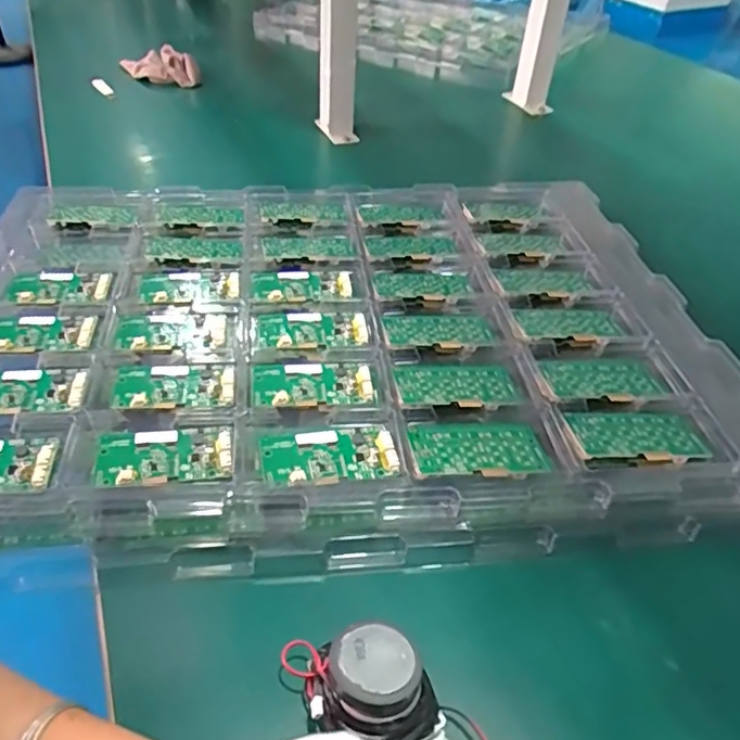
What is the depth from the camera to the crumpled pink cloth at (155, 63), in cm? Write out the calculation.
Edge pixels: (119, 60), (200, 72)
Physical size across the view ~ 14.9 cm
Size in pixels = sqrt((200 - 119)**2 + (72 - 60)**2) = 82 px
Focal length ~ 630 px
Depth = focal length * physical size / size in pixels = 630 * 14.9 / 82 = 114.5 cm
